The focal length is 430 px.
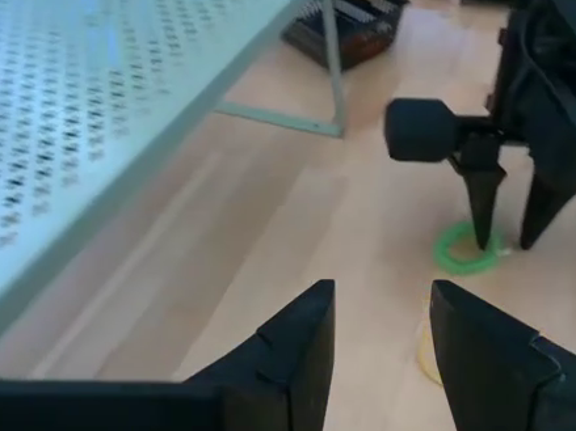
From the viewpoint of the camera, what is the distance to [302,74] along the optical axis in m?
0.49

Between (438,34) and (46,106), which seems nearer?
(46,106)

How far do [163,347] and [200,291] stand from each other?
4.6cm

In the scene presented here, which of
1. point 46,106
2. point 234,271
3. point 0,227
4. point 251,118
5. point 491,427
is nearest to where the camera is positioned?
point 491,427

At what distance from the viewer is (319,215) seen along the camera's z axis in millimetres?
351

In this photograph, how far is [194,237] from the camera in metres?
0.36

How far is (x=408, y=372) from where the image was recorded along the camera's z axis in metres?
0.26

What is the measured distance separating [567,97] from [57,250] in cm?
23.8

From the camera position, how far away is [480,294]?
28.0cm

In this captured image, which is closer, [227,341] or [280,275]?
[227,341]

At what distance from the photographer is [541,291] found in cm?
27.3

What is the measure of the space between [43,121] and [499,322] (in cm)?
22.6

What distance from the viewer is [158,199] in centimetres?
39.5

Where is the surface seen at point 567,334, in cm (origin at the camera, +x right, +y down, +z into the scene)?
(18.1, 7.7, 25.1)

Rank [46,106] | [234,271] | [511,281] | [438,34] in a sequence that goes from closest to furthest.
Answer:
[46,106]
[511,281]
[234,271]
[438,34]

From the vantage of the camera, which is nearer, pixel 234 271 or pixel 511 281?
pixel 511 281

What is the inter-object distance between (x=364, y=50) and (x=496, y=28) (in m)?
0.17

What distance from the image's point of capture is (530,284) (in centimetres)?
27.7

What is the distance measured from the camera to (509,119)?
235 mm

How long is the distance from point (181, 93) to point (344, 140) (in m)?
0.21

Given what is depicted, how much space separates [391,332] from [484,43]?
377mm

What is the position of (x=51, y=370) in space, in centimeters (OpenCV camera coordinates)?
(-15.9, 10.6, 30.7)

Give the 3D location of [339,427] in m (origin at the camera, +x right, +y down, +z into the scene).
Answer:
(0.031, 0.126, 0.246)
